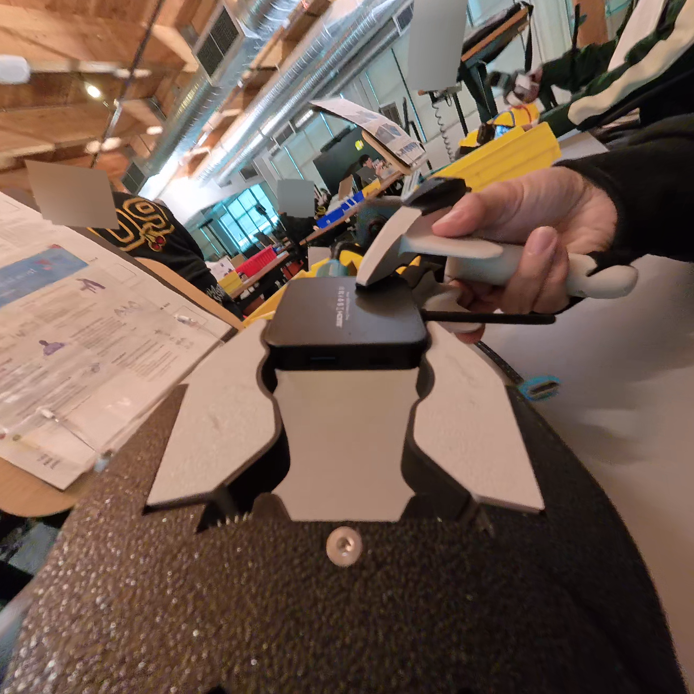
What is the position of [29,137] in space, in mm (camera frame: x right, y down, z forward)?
(-3571, -2354, 3278)

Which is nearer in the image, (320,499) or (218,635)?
(218,635)

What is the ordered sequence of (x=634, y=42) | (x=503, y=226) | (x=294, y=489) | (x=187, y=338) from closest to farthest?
(x=503, y=226), (x=294, y=489), (x=187, y=338), (x=634, y=42)

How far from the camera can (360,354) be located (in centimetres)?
10.5

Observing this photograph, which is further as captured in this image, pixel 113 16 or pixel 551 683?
pixel 113 16

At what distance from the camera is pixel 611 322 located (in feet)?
0.78

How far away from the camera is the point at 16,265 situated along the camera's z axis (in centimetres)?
39.8

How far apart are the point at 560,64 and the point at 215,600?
55.83 inches

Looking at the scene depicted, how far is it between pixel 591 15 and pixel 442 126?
2093mm

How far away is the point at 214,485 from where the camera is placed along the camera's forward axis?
62 mm

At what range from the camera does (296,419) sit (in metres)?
0.38

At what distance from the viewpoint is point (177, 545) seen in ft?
0.17

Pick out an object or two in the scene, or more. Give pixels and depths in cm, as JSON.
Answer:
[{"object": "grey table", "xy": [608, 431], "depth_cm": 17.8}, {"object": "black switch", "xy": [345, 311], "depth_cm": 12.0}, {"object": "wooden board", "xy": [33, 493], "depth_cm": 29.0}]

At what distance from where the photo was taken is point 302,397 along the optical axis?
41.8 centimetres

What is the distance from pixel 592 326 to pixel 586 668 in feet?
0.92

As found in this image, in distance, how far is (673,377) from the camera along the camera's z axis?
182 mm

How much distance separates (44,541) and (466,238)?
3340mm

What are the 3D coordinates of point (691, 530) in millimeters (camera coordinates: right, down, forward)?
(153, 82, 130)
